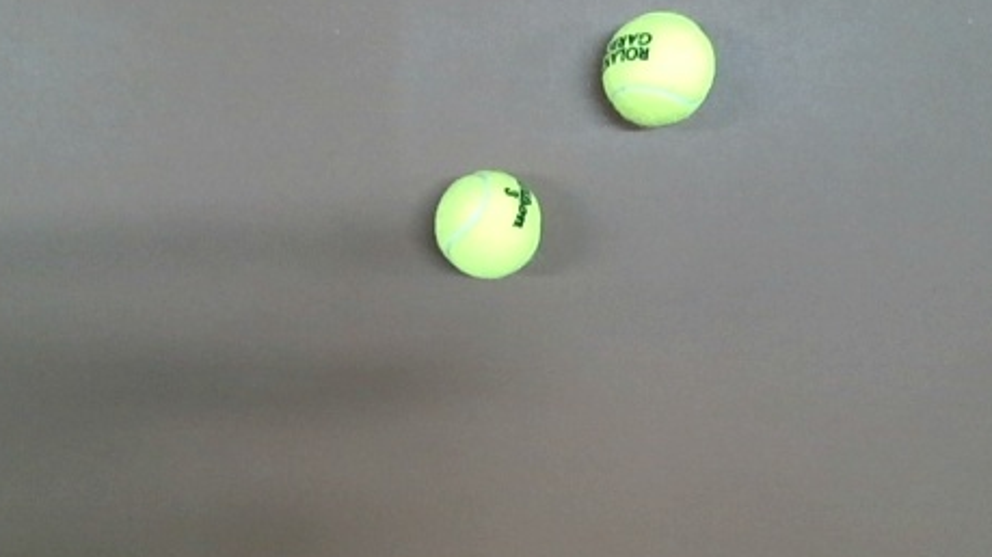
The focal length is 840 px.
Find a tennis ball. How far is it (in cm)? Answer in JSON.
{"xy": [660, 57], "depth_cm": 48.3}
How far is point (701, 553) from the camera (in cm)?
61.4
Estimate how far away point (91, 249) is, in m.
0.581
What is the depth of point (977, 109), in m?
0.543
